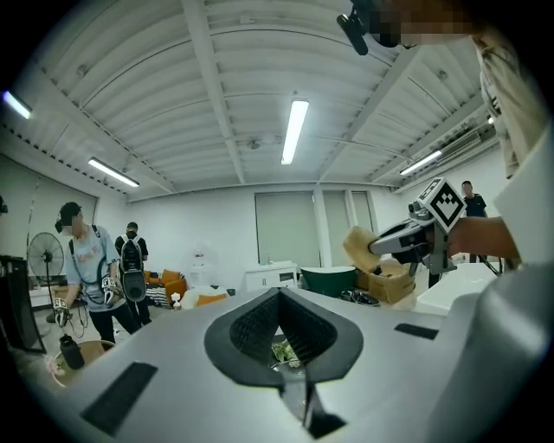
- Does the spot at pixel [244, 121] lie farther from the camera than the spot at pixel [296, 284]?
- No
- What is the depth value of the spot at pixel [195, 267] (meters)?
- About 2.45 m
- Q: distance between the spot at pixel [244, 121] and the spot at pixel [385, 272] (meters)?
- About 3.54 m
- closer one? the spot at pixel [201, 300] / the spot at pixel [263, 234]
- The spot at pixel [201, 300]
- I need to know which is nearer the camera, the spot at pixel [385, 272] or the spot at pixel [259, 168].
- The spot at pixel [385, 272]
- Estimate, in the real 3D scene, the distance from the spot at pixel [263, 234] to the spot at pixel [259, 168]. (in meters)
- About 1.57 m
